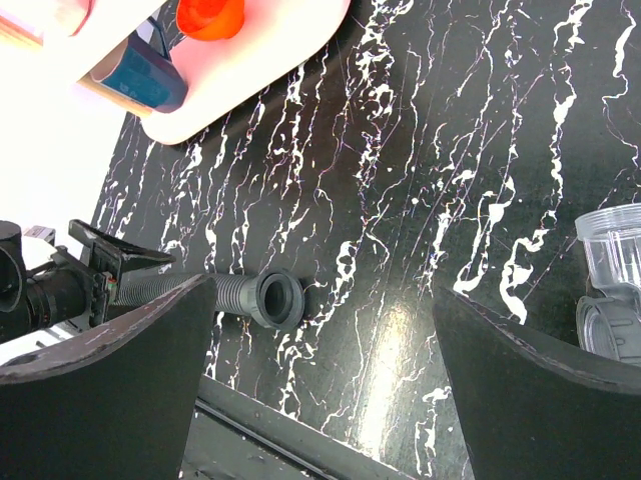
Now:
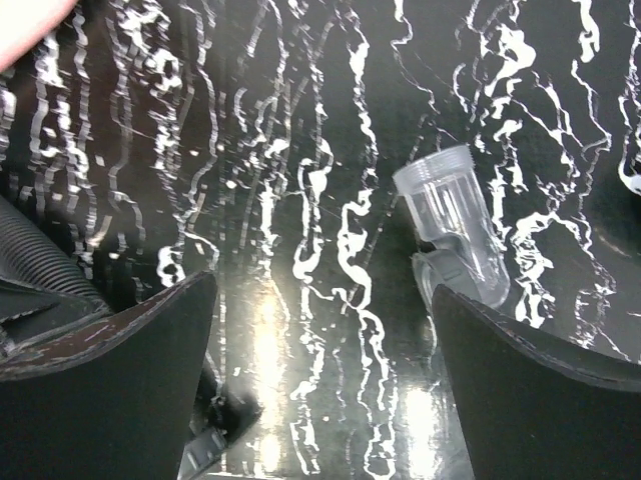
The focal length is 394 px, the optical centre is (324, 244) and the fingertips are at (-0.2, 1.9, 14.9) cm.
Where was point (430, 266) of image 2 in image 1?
[597, 310]
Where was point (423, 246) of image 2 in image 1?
[591, 293]
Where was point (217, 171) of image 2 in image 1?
[406, 188]
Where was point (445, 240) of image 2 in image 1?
[619, 290]
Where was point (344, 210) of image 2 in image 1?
[515, 243]
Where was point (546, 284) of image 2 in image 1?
out of view
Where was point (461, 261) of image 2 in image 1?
[633, 313]
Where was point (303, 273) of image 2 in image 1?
[461, 291]
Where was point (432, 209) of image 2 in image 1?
[611, 258]
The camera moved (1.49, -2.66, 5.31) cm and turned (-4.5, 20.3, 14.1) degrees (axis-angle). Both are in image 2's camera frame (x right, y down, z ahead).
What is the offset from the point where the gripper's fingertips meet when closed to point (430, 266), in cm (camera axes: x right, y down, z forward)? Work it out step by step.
Match in image 1: (597, 310)
Lens distortion: small
With the camera's turn undone = (597, 310) rotated by (4.5, -20.3, -14.1) degrees = (428, 229)
Shift in y = 229 - 266 = -37 px
Pixels from centre = 229 - 244 = -15 px
Depth = (focal length · move down - pixels from centre · move ahead) / shift = (394 · (-2.66) - (-15) · 5.31) / (-37) = (-1048.04 - (-79.65)) / (-37) = -968.39 / (-37) = 26.2 cm
Right of the camera = (x - centre x) · depth / focal length = (430 - 324) · 26.2 / 394 = 7.0 cm
Down from the camera = (y - centre y) · depth / focal length = (266 - 244) · 26.2 / 394 = 1.5 cm
Offset = (right, down, depth) - fingertips = (7.0, 1.5, 26.2) - (-0.2, 1.9, 14.9) = (7.2, -0.4, 11.3) cm
Is that point where the fingertips would close? no
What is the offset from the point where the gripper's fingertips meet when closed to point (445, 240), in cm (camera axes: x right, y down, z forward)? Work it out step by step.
Match in image 1: (619, 290)
Lens distortion: small
With the camera's turn undone = (619, 290) rotated by (4.5, -20.3, -14.1) degrees = (440, 208)
Shift in y = 208 - 240 = -32 px
Pixels from centre = 208 - 244 = -36 px
Depth = (focal length · move down - pixels from centre · move ahead) / shift = (394 · (-2.66) - (-36) · 5.31) / (-32) = (-1048.04 - (-191.16)) / (-32) = -856.88 / (-32) = 26.8 cm
Right of the camera = (x - centre x) · depth / focal length = (445 - 324) · 26.8 / 394 = 8.2 cm
Down from the camera = (y - centre y) · depth / focal length = (240 - 244) · 26.8 / 394 = -0.3 cm
Offset = (right, down, depth) - fingertips = (8.2, -0.3, 26.8) - (-0.2, 1.9, 14.9) = (8.4, -2.2, 11.9) cm
Is that point where the fingertips would close? no
